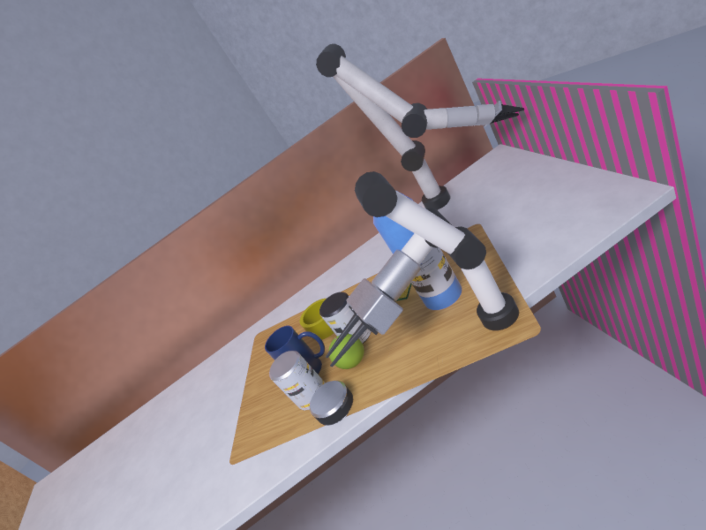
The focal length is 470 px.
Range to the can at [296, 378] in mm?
That's 923 millimetres.

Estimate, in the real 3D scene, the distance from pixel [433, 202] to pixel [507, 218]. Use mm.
Around 240 millimetres.

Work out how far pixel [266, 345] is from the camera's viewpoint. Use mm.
1026 millimetres.

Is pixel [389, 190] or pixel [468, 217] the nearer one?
Pixel [389, 190], it seems.

